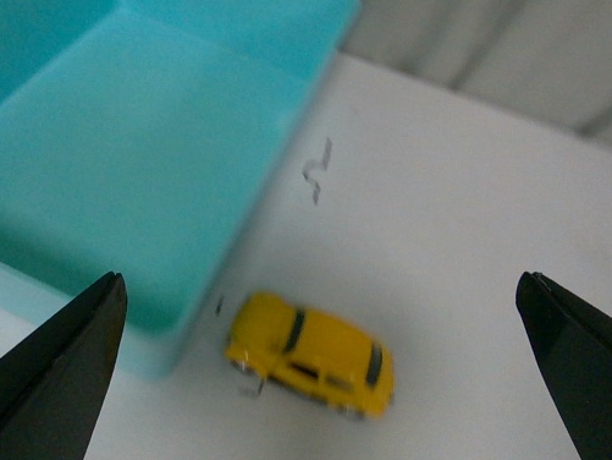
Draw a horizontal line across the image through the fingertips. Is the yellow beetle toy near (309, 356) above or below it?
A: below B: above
A

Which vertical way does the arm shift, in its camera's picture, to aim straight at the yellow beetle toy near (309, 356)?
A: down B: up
A

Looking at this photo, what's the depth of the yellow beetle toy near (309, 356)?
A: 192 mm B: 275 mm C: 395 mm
B

